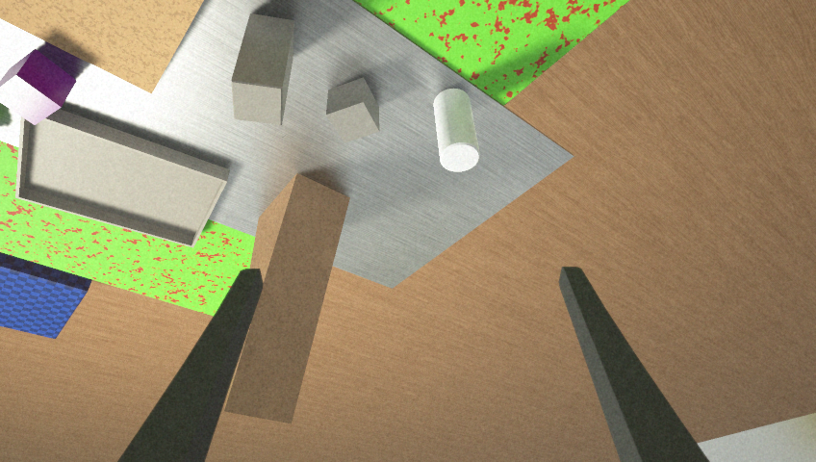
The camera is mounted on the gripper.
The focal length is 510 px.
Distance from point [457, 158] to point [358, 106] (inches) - 3.2 inches
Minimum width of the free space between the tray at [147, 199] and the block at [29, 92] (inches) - 0.3 inches
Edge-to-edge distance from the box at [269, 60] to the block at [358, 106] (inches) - 1.4 inches
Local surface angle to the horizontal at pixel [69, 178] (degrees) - 0°
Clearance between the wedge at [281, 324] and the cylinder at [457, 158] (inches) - 5.1 inches
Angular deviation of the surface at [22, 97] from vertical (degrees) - 90°
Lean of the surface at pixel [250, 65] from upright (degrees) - 0°
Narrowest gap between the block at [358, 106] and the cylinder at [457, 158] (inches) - 1.7 inches
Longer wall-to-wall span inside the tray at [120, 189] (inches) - 5.9 inches
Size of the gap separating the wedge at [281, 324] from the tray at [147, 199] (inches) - 1.8 inches
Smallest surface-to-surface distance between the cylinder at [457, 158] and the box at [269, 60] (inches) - 4.5 inches
